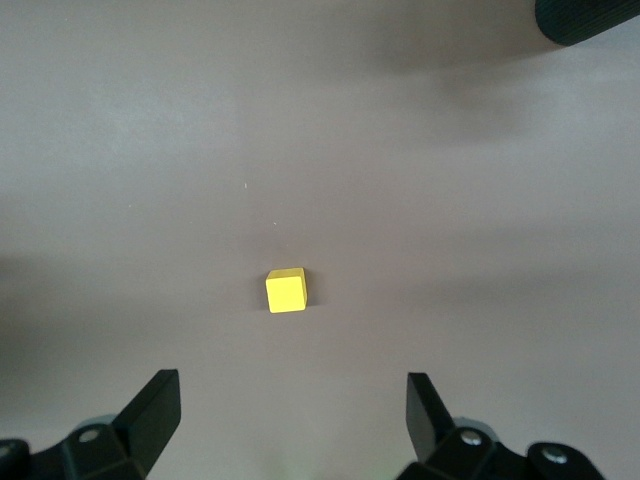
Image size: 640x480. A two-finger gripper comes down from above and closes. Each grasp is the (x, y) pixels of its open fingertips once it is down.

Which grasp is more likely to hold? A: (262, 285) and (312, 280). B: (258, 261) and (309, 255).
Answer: A

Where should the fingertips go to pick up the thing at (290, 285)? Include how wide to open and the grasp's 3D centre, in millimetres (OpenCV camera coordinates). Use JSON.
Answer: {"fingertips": [[264, 289], [312, 285]], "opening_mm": 69, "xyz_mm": [-50, 66, 558]}

